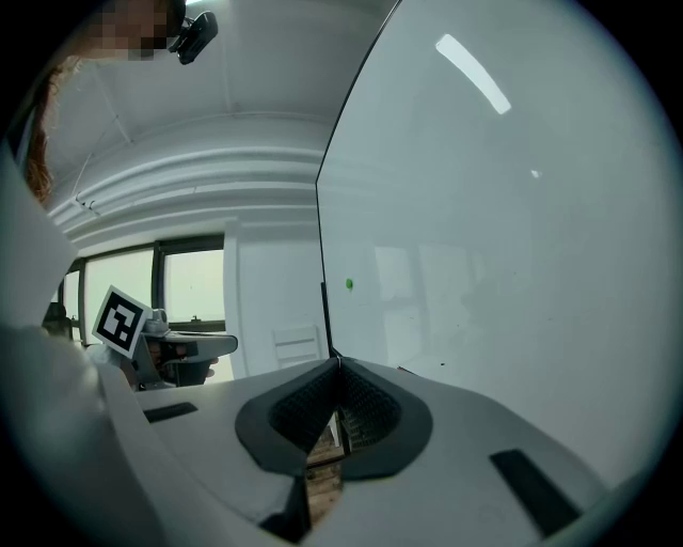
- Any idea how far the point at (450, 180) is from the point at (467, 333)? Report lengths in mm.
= 193
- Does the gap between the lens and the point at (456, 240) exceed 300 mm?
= No
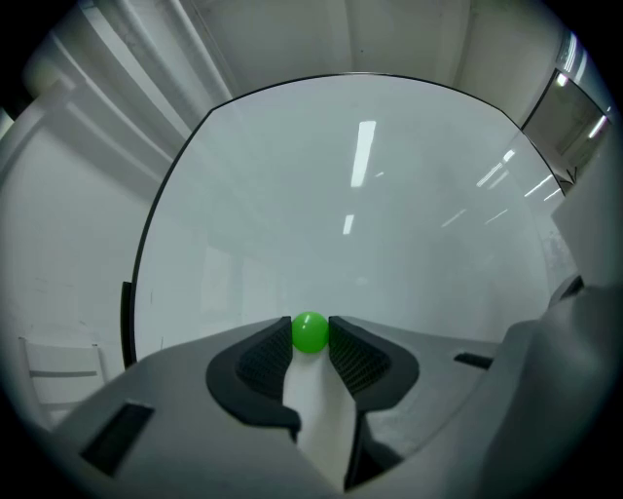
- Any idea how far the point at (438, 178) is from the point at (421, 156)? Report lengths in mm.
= 39
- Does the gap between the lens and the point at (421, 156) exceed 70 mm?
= Yes
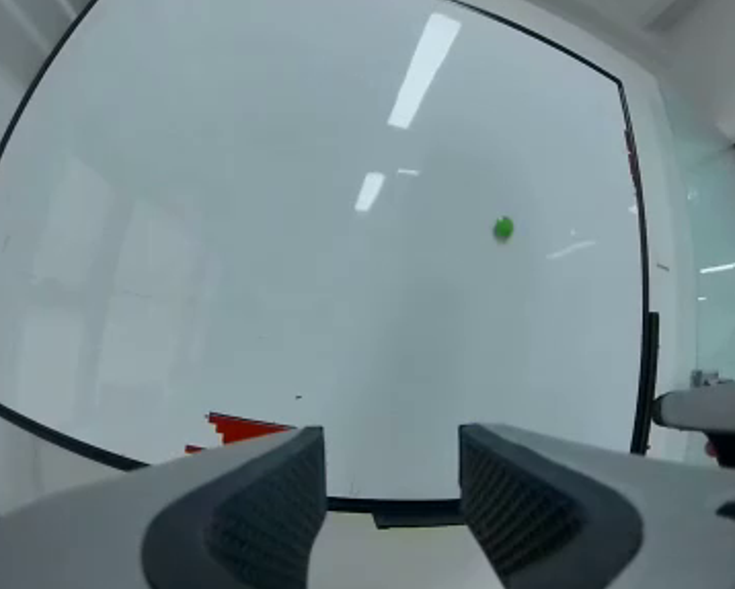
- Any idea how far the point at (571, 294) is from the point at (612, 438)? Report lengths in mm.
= 270
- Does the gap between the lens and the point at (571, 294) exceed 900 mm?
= No
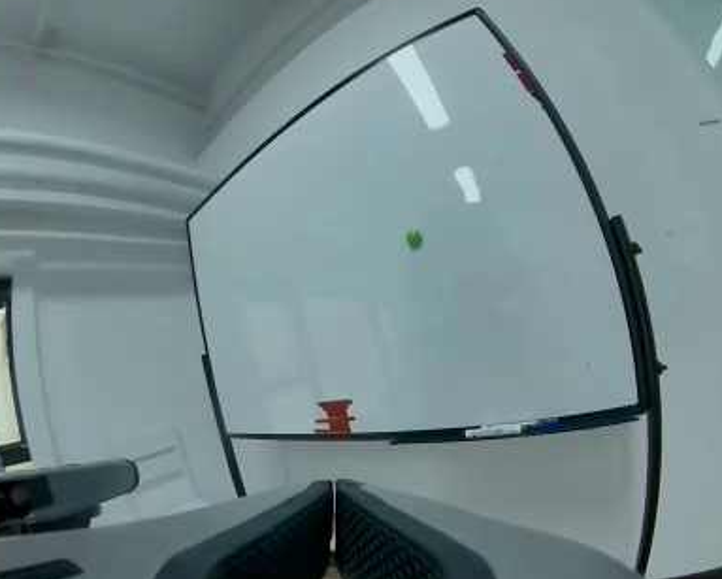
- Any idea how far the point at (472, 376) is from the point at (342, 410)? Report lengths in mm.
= 325
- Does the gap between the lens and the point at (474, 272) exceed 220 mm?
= Yes
